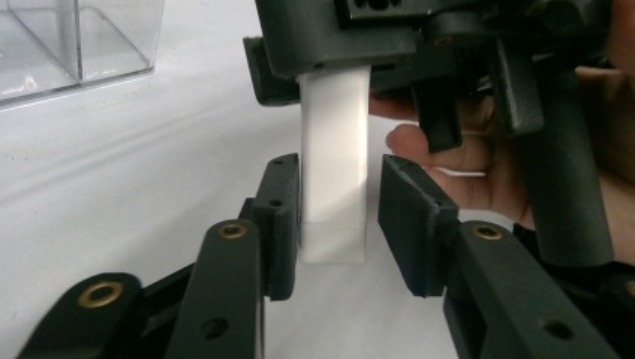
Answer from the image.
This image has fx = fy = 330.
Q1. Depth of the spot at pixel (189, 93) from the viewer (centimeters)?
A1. Roughly 19.2 cm

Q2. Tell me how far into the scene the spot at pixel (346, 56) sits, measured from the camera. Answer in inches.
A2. Roughly 3.3 in

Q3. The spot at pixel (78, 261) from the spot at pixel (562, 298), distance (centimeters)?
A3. Roughly 14.4 cm

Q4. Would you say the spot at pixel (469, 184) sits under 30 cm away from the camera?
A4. Yes

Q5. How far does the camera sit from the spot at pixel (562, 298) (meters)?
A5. Roughly 0.053 m

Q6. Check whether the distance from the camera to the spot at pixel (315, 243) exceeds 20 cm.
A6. No

